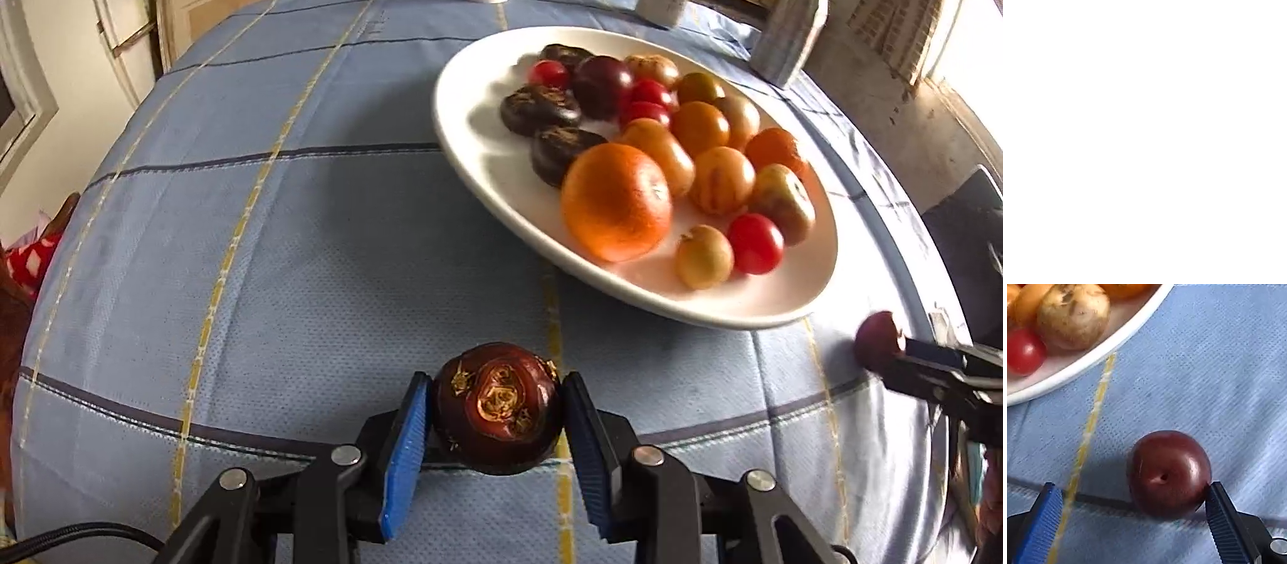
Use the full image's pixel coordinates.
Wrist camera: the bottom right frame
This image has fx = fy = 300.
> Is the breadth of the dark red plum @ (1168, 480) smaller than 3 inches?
yes
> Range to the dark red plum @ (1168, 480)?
116 millimetres from the camera.
